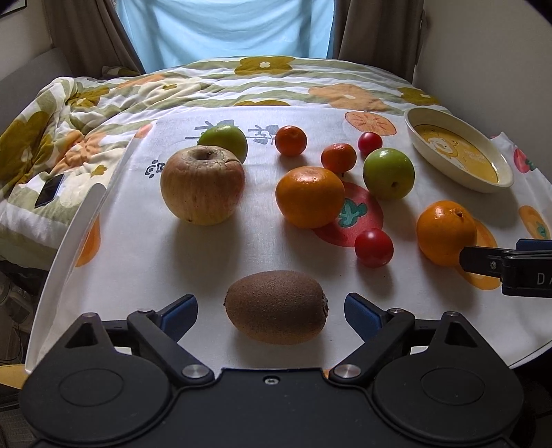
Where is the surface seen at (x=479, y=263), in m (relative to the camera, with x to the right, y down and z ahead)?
(0.145, 0.017, 0.135)

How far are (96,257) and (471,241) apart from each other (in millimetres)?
335

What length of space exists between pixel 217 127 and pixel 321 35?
1532 millimetres

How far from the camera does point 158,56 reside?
1.20 metres

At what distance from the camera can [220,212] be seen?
0.20 m

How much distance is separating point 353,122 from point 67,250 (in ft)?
1.29

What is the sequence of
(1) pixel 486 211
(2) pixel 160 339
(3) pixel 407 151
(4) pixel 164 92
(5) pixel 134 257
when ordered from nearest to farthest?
(2) pixel 160 339, (5) pixel 134 257, (1) pixel 486 211, (3) pixel 407 151, (4) pixel 164 92

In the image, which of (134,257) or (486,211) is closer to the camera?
(134,257)

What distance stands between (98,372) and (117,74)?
69.00 inches

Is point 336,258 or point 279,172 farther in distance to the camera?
point 279,172

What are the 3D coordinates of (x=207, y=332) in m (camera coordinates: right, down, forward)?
(-0.046, 0.066, 0.171)

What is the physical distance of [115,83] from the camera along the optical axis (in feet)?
3.03

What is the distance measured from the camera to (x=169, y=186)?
0.18 m

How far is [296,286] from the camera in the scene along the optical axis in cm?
15.2

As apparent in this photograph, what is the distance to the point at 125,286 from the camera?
7.43 inches

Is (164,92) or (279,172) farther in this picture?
(164,92)

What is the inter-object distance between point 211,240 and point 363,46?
5.069 ft

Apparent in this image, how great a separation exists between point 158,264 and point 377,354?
0.610 feet

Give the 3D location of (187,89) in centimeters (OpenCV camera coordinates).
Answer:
(-33.2, -58.8, 84.8)

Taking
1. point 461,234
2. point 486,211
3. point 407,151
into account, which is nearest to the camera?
point 461,234

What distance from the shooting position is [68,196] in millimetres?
509

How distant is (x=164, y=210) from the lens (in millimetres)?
238

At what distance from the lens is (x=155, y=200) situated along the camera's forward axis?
0.25 metres
